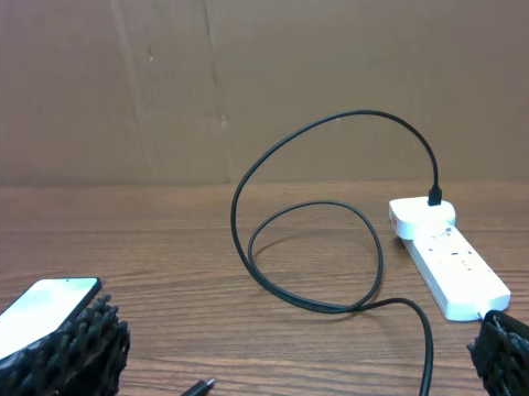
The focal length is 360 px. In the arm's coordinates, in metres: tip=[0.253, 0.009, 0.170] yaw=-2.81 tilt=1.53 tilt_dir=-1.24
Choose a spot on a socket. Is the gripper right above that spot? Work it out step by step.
Socket: pixel (449, 259)
Spot straight below the gripper: below the image
Error right in the image ≈ 0.141 m
Error up in the image ≈ 0.236 m
Image right, in the arm's axes = (cos(yaw), sin(yaw)) = (cos(-2.81), sin(-2.81)) = (-0.946, -0.326)
Image up, in the arm's axes = (-sin(yaw), cos(yaw)) = (0.326, -0.946)
Move = error right × image right + error up × image up = 0.141 × (-0.946, -0.326) + 0.236 × (0.326, -0.946) = (-0.056, -0.269) m
Target = tip + move = (0.253, 0.009) + (-0.056, -0.269) = (0.197, -0.260) m
Length of the move = √((-0.056)² + (-0.269)²) = 0.275 m
Lined up (within 0.02 m)? 0.275 ≥ 0.02, so no
